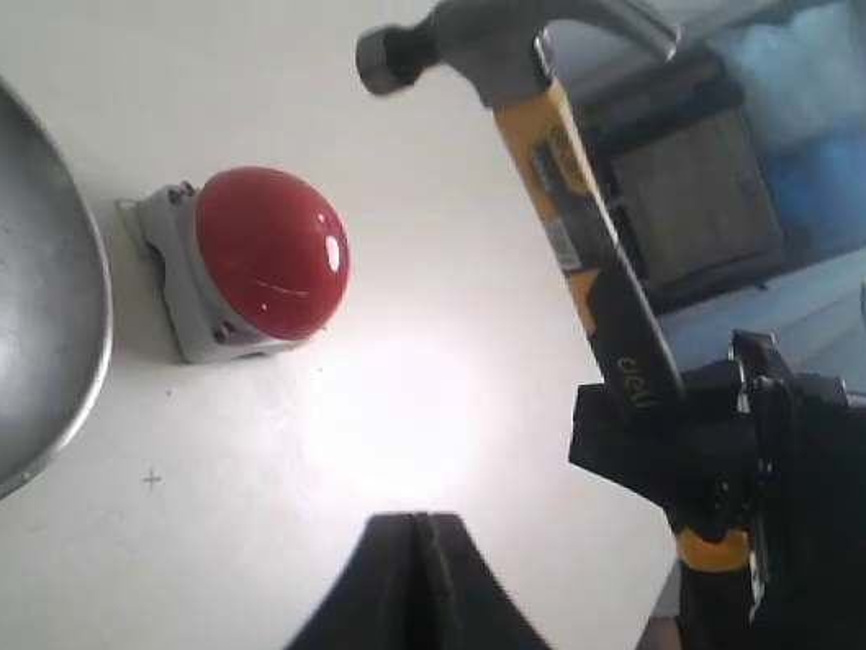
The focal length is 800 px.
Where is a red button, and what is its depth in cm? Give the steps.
Pixel: (274, 246)
Edges: (222, 174), (327, 321)
Span in the image = √((327 − 222)² + (321 − 174)²) = 181 px
Actual span ≈ 8.5 cm
Distance from the camera = focal length × actual span / span in the image = 800 × 8.5 / 181 = 37.6 cm
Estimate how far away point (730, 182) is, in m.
3.114
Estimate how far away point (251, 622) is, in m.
0.377
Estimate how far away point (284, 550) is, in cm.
40.8
